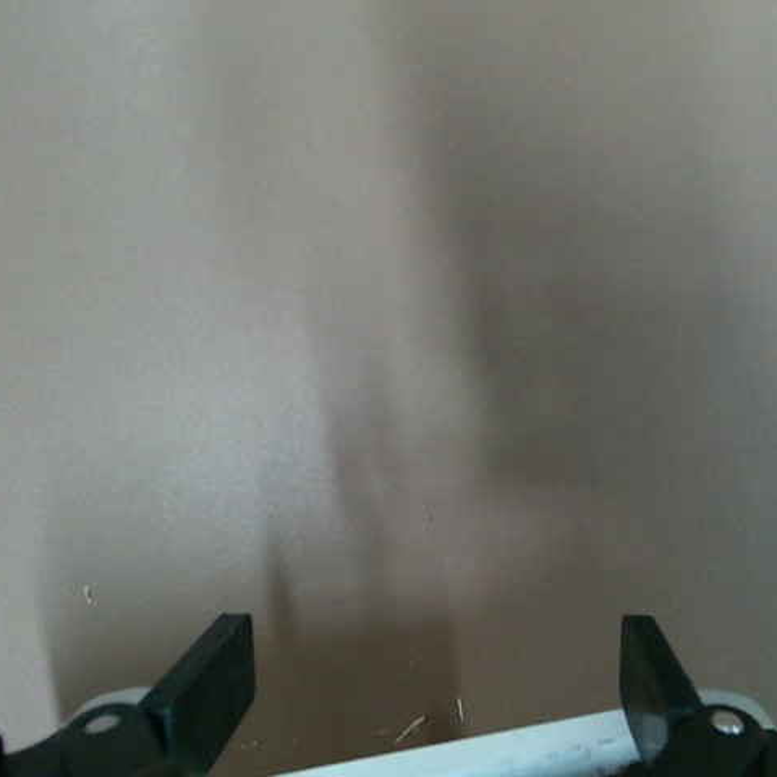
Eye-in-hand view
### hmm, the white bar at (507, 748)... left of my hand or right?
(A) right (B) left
A

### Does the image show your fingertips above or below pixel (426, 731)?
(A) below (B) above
B

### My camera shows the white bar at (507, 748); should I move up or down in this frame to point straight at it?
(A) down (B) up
A

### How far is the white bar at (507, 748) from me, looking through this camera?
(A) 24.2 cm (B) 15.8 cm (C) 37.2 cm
B

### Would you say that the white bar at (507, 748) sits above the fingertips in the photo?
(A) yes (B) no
B

